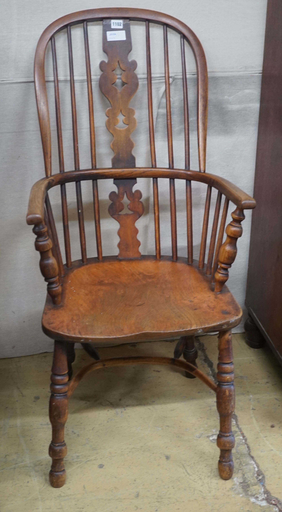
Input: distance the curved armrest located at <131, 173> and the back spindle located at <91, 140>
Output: 14.2 cm
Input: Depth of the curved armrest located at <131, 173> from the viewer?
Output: 191.6 cm
